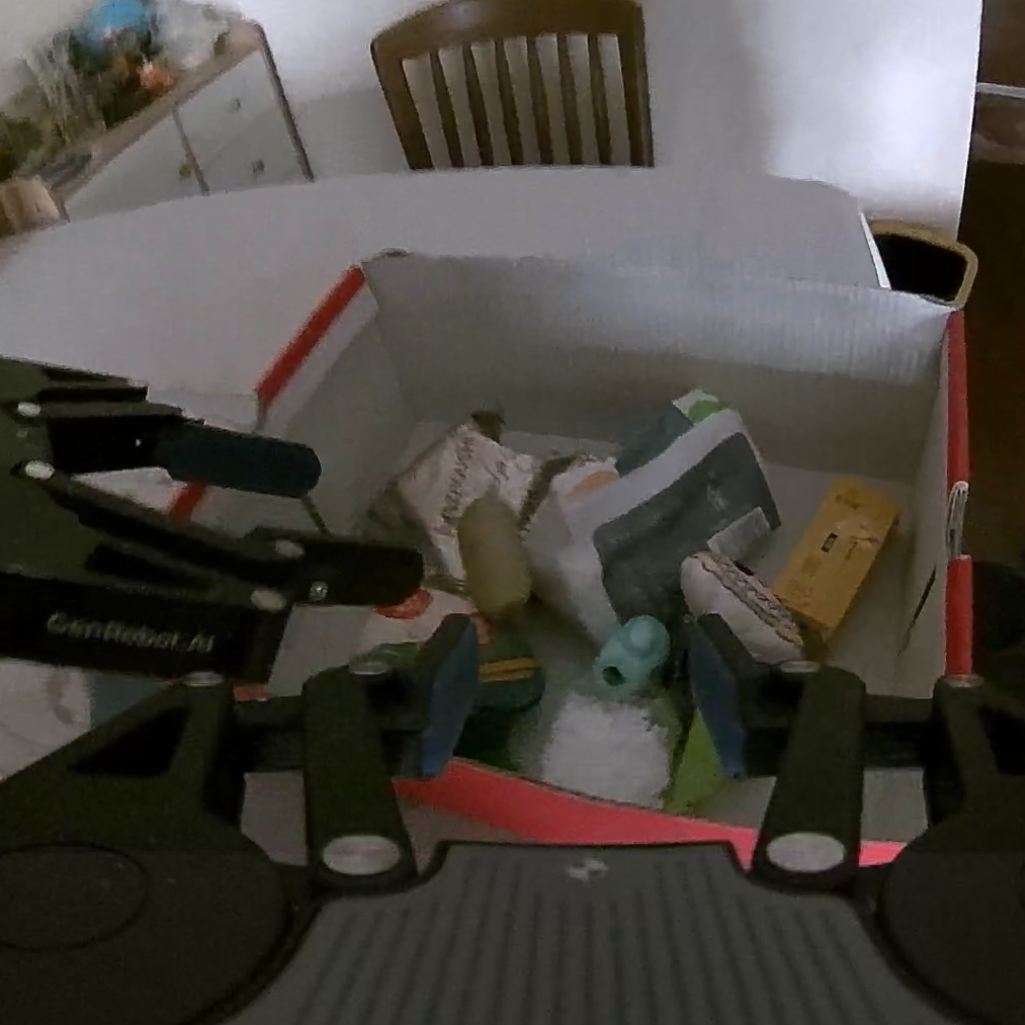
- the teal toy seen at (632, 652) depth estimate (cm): 26.5
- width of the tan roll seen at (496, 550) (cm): 2.7
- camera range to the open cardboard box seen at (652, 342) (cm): 33.5
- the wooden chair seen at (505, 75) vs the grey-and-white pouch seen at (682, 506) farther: wooden chair
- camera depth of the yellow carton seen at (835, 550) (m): 0.292
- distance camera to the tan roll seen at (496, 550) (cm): 29.4
